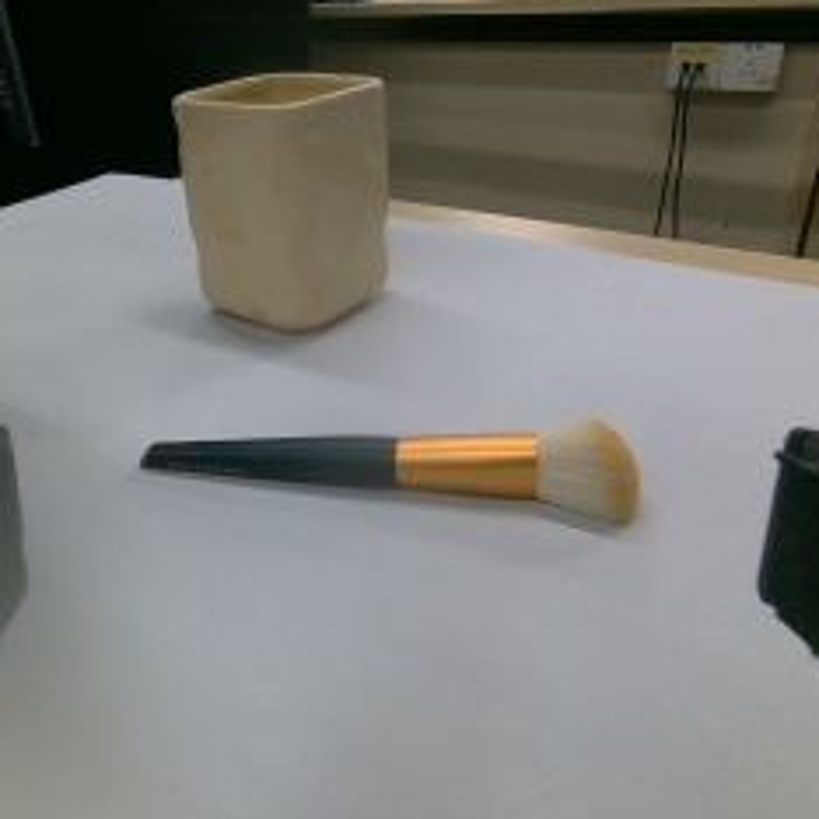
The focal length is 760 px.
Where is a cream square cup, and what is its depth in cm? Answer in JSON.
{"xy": [281, 138], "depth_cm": 32.1}
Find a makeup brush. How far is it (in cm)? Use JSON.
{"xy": [565, 463], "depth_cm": 23.9}
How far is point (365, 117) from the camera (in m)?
0.349
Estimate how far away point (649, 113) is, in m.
1.370
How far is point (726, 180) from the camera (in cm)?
135.4
